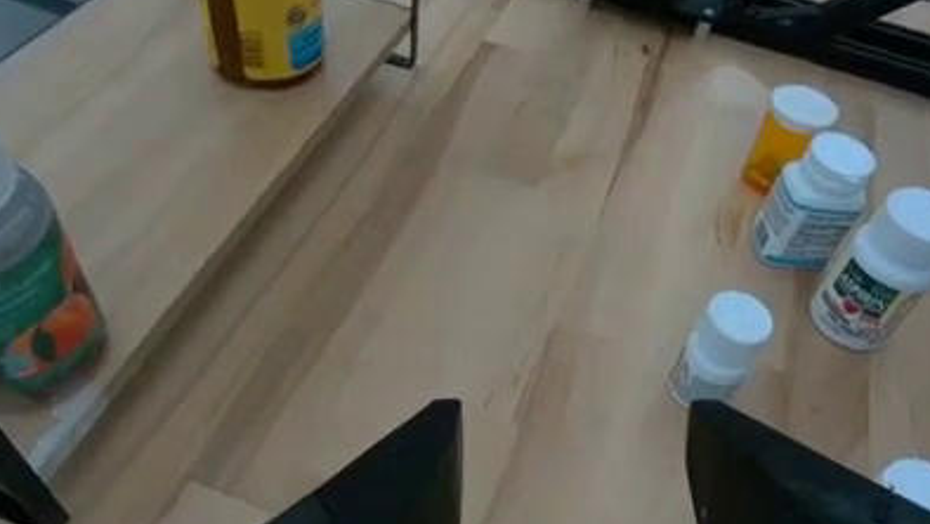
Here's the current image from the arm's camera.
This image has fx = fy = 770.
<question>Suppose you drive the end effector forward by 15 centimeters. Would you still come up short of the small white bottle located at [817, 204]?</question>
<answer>Yes</answer>
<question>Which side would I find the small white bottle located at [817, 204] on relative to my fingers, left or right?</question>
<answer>right</answer>
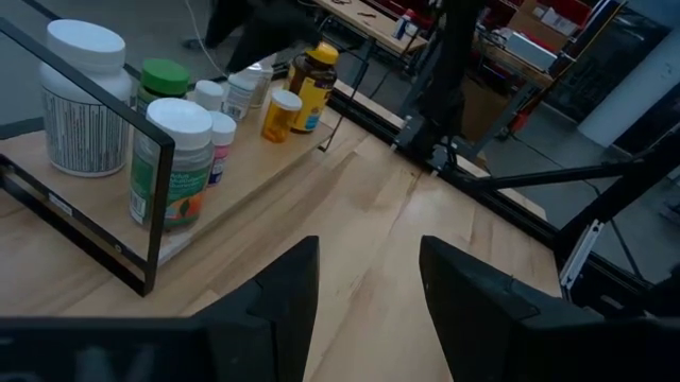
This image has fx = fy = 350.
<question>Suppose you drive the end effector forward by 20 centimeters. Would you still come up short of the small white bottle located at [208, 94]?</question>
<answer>Yes</answer>
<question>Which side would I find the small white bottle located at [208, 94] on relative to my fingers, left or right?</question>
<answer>left</answer>
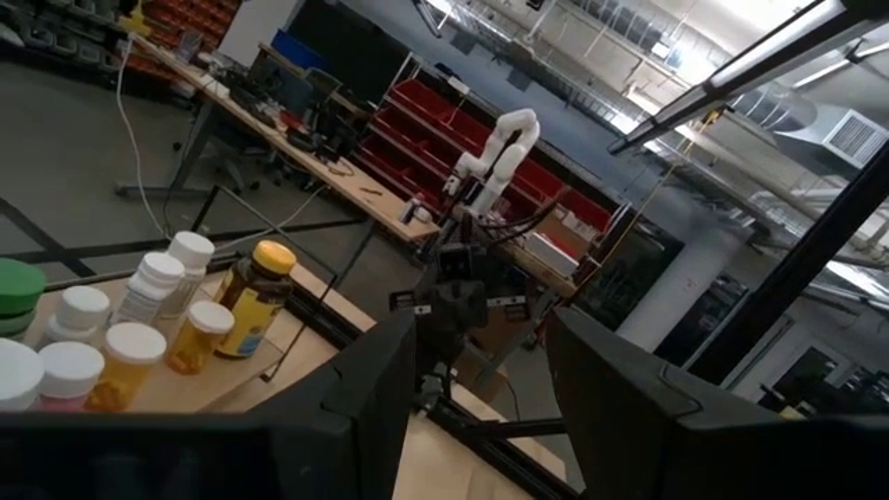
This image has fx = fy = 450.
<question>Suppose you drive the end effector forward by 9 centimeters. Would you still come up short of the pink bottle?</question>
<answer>Yes</answer>
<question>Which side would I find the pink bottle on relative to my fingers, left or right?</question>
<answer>left</answer>
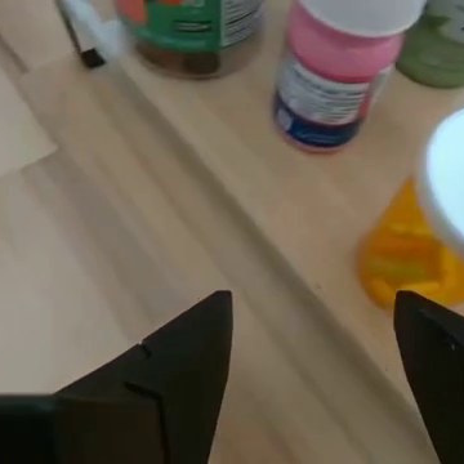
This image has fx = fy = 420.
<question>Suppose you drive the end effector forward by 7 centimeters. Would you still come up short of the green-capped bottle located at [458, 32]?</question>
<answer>Yes</answer>
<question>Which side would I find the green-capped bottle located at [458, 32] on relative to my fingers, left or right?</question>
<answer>right</answer>
